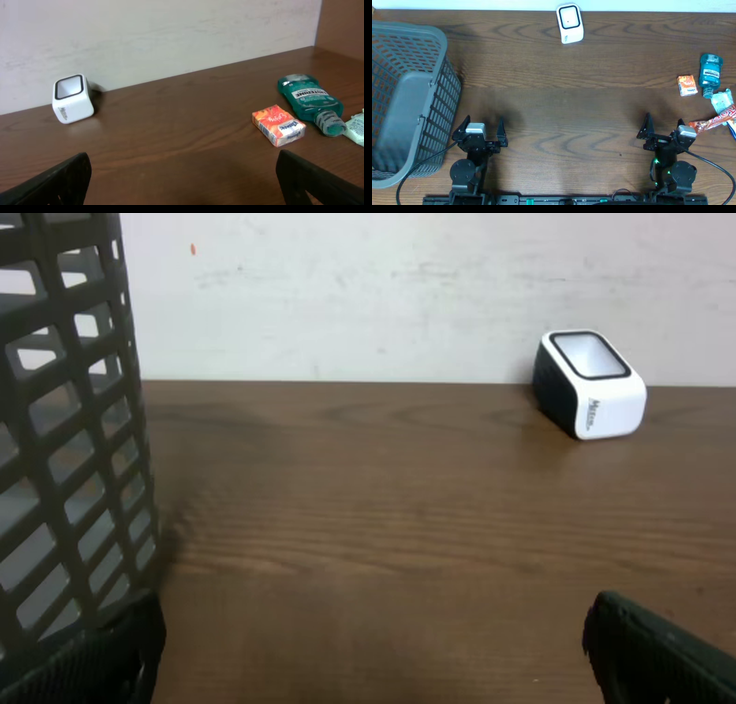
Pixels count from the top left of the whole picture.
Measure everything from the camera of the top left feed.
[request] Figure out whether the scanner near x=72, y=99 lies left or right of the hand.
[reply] left
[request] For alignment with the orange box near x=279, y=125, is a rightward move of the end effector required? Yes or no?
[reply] Yes
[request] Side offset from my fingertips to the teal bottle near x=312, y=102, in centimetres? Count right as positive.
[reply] +23.3
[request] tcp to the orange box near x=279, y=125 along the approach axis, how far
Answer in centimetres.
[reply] 18.8
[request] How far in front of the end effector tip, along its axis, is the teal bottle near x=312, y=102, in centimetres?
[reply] 22.4
